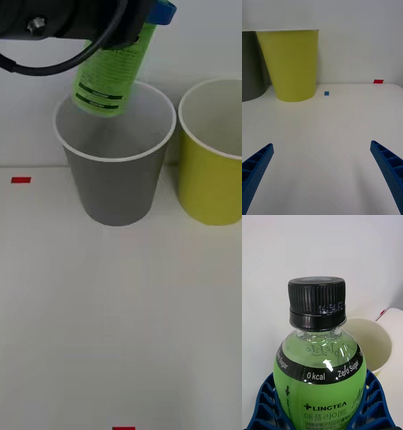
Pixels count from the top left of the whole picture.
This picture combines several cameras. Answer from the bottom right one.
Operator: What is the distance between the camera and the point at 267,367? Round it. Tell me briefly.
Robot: Roughly 34cm from the viewpoint.
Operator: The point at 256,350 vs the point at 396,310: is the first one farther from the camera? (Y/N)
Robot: N
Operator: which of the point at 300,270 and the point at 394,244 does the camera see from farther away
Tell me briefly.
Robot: It's the point at 394,244.
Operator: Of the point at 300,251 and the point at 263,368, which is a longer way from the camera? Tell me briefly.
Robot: the point at 263,368
